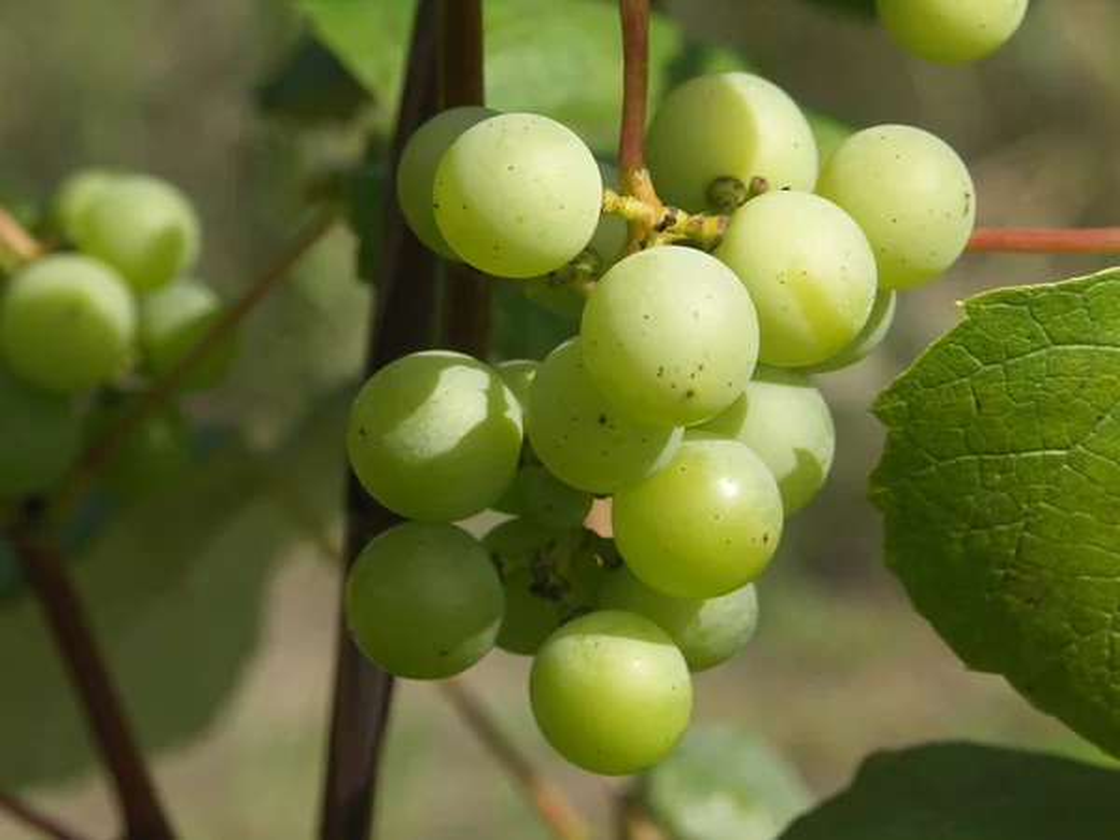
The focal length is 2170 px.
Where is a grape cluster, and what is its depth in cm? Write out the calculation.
Pixel: (633, 398)
Endpoints: (437, 678), (801, 112)
Span in pixels = √((801 − 437)² + (678 − 112)²) = 673 px
Real span ≈ 6.5 cm
Depth = focal length × real span ÷ span in pixels = 2170 × 6.5 ÷ 673 = 21.0 cm
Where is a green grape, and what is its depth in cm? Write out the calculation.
Pixel: (671, 336)
Endpoints: (600, 280), (738, 392)
Span in pixels = √((738 − 600)² + (392 − 280)²) = 178 px
Real span ≈ 1.6 cm
Depth = focal length × real span ÷ span in pixels = 2170 × 1.6 ÷ 178 = 19.5 cm
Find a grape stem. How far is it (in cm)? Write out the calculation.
Pixel: (182, 370)
Endpoints: (47, 523), (335, 210)
Span in pixels = √((335 − 47)² + (523 − 210)²) = 425 px
Real span ≈ 5.7 cm
Depth = focal length × real span ÷ span in pixels = 2170 × 5.7 ÷ 425 = 29.1 cm
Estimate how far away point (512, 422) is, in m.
0.211
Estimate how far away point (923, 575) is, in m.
0.230
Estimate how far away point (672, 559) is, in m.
0.207
